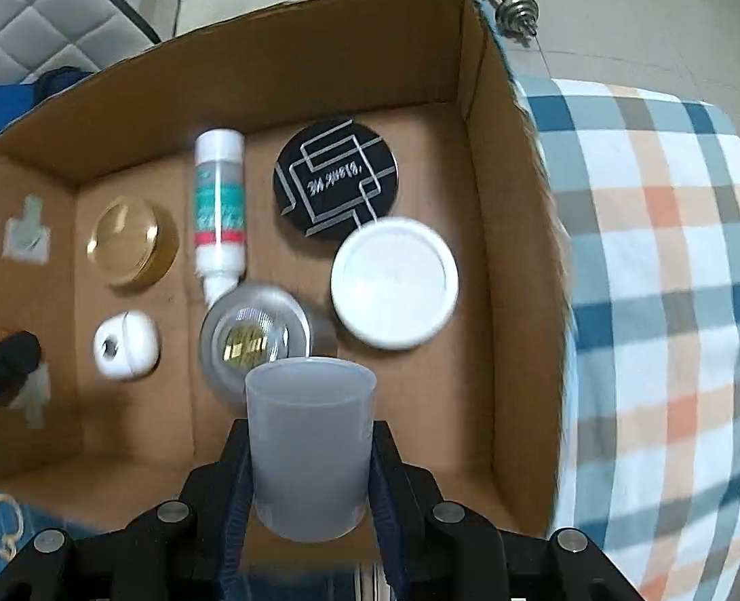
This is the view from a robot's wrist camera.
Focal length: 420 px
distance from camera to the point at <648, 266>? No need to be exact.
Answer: 24 cm
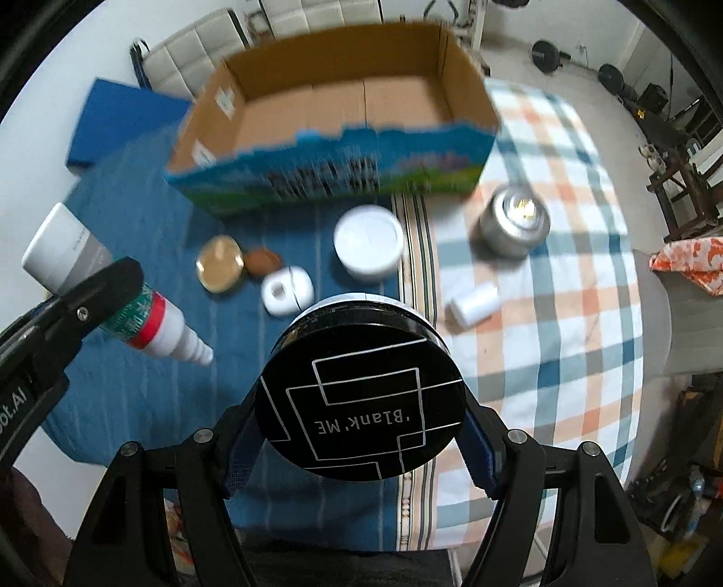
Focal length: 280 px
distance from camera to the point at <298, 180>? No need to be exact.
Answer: 26 cm
